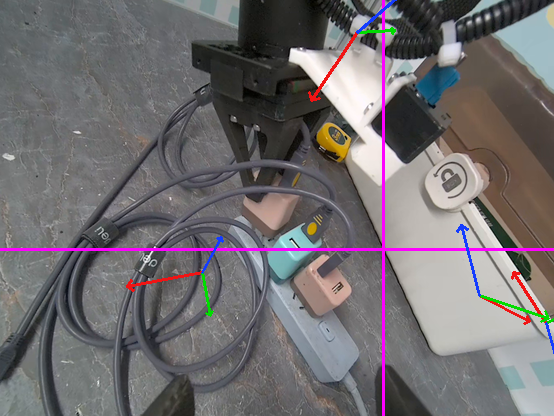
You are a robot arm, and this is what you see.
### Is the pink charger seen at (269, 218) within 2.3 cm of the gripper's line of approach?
Yes

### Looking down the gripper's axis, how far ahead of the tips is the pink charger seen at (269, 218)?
It's 16.3 cm.

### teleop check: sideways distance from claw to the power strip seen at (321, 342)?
3.8 cm to the right, more or less.

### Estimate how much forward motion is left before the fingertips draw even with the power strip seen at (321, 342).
Around 12.9 cm forward.

